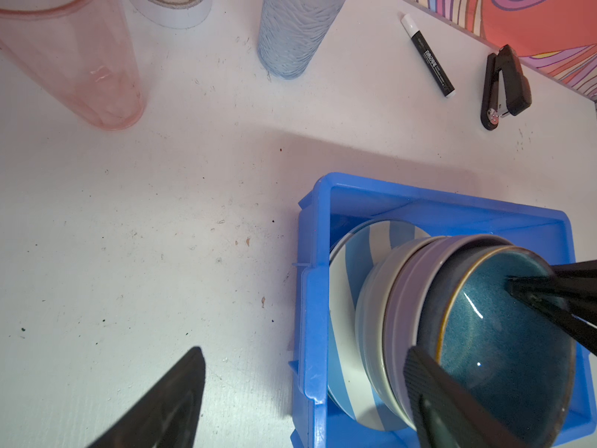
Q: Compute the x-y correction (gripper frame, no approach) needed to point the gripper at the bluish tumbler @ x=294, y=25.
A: To line the gripper up with the bluish tumbler @ x=294, y=25 in its own frame, it should move 0.8 cm to the left and 13.6 cm up.
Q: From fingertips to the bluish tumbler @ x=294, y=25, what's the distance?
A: The fingertips are 27.3 cm from the bluish tumbler @ x=294, y=25.
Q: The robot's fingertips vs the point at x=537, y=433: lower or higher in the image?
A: The robot's fingertips are higher in the image.
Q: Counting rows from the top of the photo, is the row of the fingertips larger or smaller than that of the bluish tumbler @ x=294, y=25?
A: The row number is larger for the fingertips.
